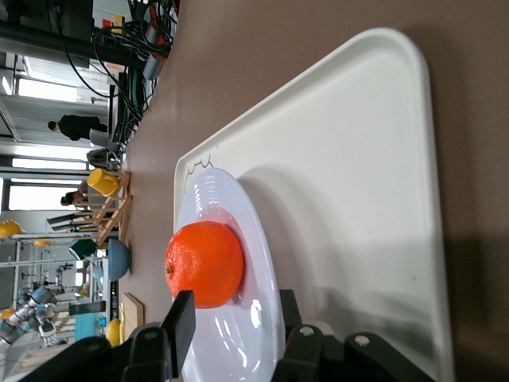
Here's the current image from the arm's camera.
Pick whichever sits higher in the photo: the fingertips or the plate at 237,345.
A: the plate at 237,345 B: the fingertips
B
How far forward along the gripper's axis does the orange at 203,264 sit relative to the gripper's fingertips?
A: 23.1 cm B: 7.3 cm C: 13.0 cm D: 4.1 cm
B
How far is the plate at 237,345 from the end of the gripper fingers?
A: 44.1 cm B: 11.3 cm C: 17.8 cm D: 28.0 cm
B
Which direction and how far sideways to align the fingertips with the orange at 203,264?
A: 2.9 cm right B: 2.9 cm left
B
